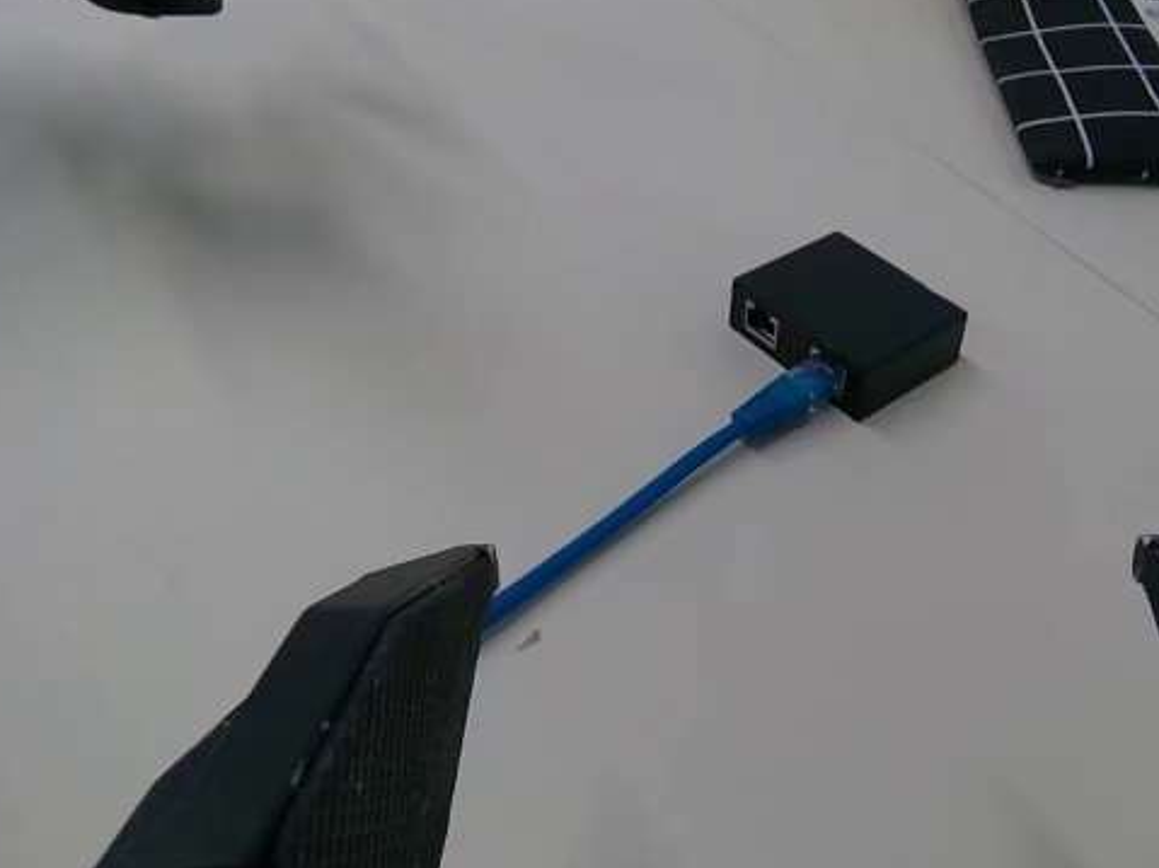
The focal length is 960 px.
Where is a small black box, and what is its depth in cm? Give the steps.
Location: (828, 303)
Endpoints: (773, 262), (928, 379)
Apparent size = sqrt((928 - 773)**2 + (379 - 262)**2) = 194 px
Real size ~ 5.6 cm
Distance = focal length * real size / apparent size = 960 * 5.6 / 194 = 27.7 cm
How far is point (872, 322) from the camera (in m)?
0.264
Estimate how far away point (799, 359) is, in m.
0.269
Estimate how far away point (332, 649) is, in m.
0.071
